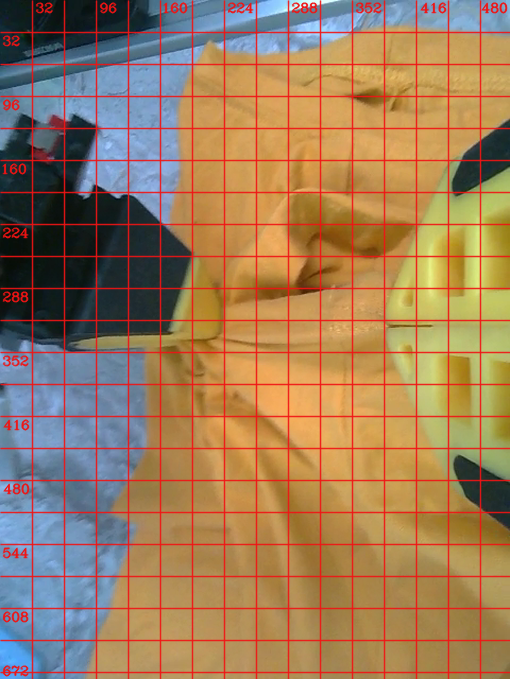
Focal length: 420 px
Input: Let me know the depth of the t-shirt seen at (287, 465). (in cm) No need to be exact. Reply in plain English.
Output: It's about 18 centimetres away.
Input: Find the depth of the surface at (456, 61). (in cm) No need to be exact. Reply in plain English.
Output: The surface at (456, 61) sits about 18 centimetres away.
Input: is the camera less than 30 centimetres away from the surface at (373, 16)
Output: Yes.
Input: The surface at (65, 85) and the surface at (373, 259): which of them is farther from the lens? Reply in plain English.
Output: The surface at (65, 85) is farther.
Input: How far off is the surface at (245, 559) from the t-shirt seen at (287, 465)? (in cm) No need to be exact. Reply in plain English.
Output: That's roughly 5 centimetres.
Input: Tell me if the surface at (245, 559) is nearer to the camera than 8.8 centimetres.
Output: No.
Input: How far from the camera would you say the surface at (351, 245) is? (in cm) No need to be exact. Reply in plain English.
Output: Somewhere near 18 centimetres.
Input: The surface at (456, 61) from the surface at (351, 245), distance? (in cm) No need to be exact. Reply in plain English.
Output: About 9 centimetres, straight-line.
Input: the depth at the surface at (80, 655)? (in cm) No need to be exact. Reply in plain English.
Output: It's 31 centimetres away.
